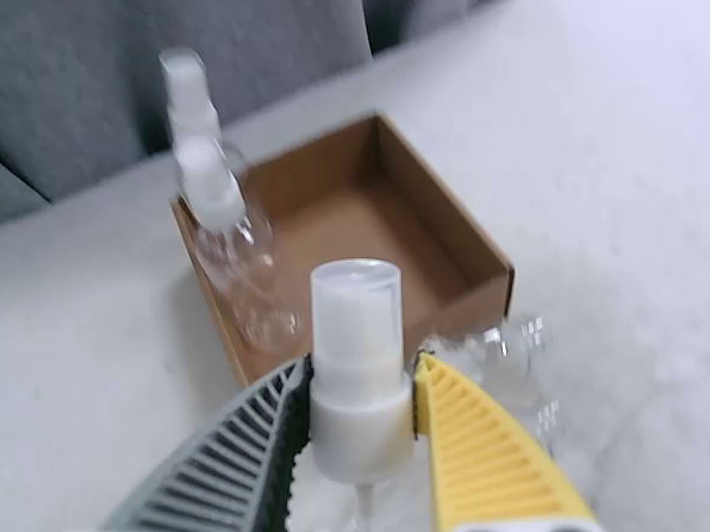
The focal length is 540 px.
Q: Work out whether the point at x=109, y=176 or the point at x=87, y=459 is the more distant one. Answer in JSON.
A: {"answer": "point at x=109, y=176"}
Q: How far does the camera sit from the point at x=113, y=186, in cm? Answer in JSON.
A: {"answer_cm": 45.2}
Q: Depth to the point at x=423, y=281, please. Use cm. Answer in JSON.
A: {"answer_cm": 35.4}
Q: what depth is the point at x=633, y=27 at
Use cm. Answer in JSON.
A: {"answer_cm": 42.7}
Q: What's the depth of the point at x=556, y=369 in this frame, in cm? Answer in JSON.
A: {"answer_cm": 29.5}
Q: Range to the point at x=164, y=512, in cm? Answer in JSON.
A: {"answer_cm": 8.1}
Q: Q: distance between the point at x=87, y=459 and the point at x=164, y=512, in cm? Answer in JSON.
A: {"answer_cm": 30.1}
